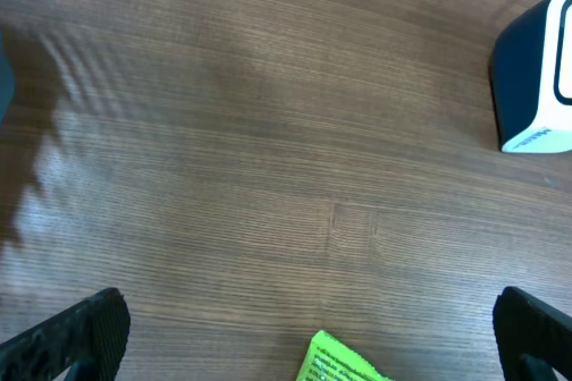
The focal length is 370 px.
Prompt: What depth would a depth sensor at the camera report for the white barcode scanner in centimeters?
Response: 29

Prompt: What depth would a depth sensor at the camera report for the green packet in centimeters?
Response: 26

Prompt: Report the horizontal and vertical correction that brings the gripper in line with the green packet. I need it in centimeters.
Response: right: 1; down: 16

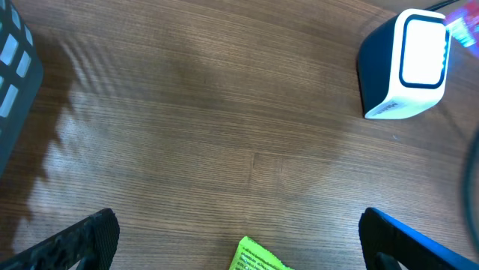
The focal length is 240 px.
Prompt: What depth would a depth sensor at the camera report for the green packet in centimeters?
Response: 26

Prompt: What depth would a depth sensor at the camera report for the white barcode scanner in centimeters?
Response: 29

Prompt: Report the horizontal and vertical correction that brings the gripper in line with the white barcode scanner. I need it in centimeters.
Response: right: 20; up: 3

